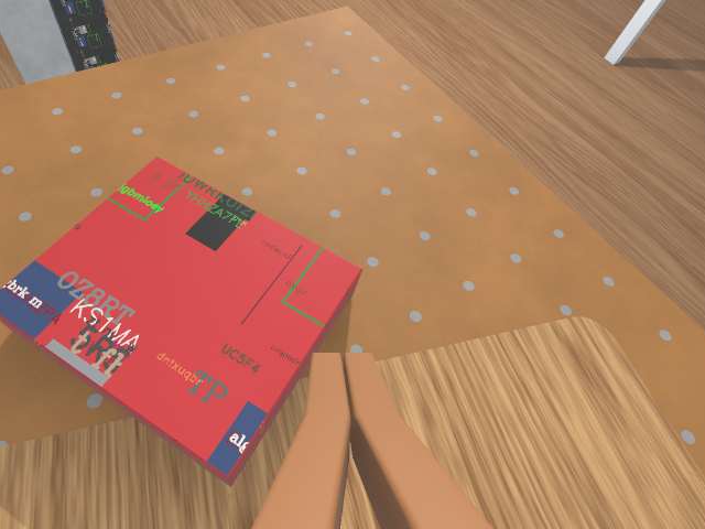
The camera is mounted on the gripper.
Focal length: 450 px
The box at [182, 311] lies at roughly 19.1 centimeters from the camera.
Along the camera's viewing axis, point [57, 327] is 17.6 centimeters out.
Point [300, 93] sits 32.7 centimeters from the camera.
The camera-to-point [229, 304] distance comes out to 19.7 centimeters.
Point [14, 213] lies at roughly 23.1 centimeters from the camera.
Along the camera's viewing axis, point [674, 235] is 138.5 centimeters out.
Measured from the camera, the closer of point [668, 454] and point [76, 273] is point [76, 273].
